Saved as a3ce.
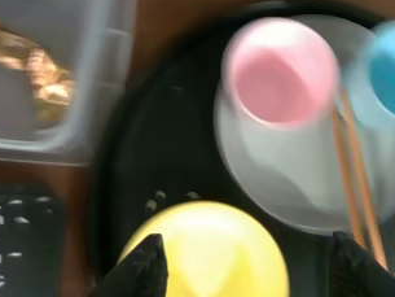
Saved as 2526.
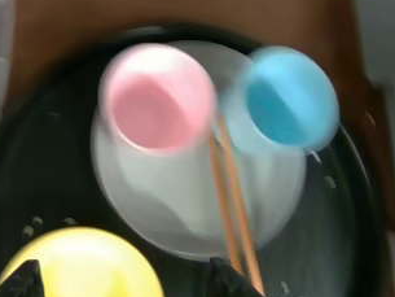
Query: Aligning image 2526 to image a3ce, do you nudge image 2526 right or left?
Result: right
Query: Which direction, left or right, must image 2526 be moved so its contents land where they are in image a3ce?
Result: right
